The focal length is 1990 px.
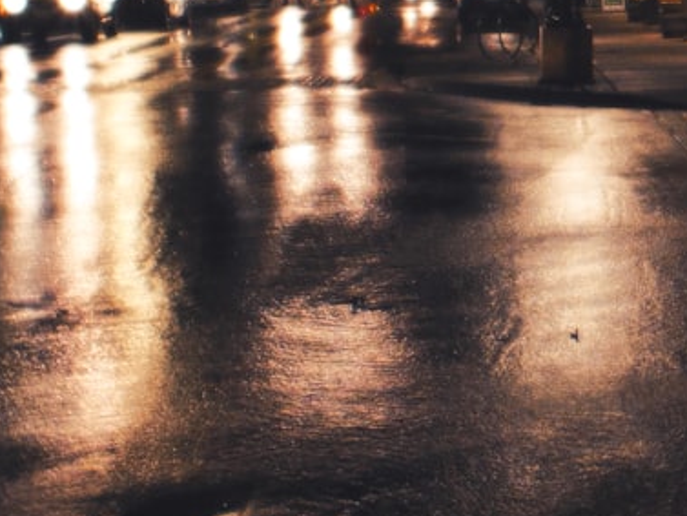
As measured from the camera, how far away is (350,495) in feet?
22.6

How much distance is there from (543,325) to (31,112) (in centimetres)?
1418

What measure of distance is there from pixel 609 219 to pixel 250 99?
1189cm

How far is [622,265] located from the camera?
38.2 feet

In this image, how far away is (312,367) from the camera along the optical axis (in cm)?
896

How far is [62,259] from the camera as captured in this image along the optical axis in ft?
39.6

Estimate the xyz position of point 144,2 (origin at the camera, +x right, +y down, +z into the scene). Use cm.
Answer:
(-462, -594, 4629)

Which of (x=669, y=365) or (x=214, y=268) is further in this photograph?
(x=214, y=268)

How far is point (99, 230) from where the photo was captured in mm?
13243

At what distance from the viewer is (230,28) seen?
48.7 meters

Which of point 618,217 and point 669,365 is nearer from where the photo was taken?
point 669,365

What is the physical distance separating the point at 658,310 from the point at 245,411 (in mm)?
2900

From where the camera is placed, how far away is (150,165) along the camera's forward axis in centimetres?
1726

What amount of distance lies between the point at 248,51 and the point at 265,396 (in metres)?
28.7

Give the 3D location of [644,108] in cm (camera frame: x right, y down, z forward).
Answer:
(353, -175, 2313)

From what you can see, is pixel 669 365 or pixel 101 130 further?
pixel 101 130

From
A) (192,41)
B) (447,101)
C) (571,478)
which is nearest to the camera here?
(571,478)

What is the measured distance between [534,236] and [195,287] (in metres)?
2.73

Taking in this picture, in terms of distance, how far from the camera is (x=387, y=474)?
7125mm

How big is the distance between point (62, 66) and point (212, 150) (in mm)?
14366

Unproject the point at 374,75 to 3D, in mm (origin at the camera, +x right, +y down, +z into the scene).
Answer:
(462, -2728, 29664)

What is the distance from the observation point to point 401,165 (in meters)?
17.4

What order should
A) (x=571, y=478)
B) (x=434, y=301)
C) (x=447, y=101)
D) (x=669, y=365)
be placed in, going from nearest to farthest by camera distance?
(x=571, y=478) < (x=669, y=365) < (x=434, y=301) < (x=447, y=101)
